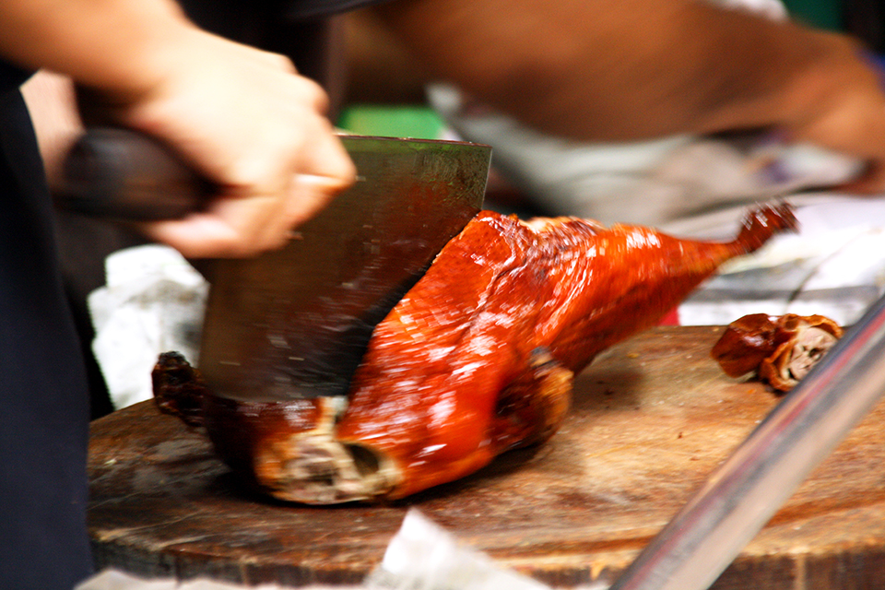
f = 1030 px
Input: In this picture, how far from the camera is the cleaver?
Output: About 541 mm
